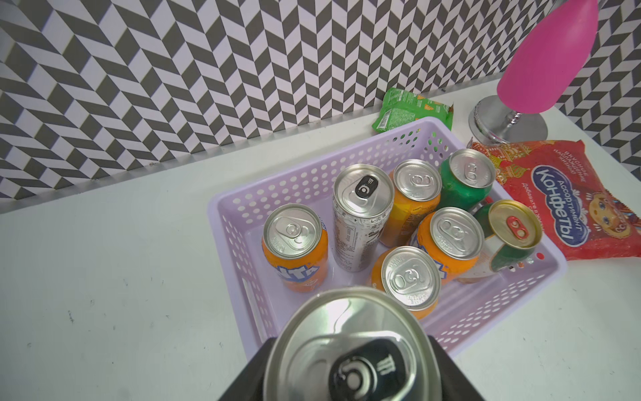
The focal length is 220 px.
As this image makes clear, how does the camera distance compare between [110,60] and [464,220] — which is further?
[110,60]

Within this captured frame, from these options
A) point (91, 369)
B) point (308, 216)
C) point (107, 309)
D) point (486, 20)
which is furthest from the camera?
point (486, 20)

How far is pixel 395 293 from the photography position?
0.647ft

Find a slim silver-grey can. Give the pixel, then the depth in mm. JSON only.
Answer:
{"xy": [350, 348], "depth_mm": 78}

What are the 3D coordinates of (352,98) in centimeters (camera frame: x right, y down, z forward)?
(2.4, -21.4, 44.2)

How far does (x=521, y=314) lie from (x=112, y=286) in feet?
1.789

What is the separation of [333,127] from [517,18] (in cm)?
42.9

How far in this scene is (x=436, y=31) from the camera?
406 mm

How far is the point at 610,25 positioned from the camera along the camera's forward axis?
0.456 metres

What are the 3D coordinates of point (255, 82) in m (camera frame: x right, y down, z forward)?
(-0.131, -0.193, 0.348)

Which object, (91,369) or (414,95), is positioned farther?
(414,95)

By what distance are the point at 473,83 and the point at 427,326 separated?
548 millimetres

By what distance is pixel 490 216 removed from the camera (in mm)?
241

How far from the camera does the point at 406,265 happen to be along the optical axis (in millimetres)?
209

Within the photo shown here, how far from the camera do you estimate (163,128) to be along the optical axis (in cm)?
34.7

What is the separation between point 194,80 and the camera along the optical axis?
1.024 feet

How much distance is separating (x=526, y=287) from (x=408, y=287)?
162 mm

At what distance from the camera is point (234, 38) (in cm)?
29.5
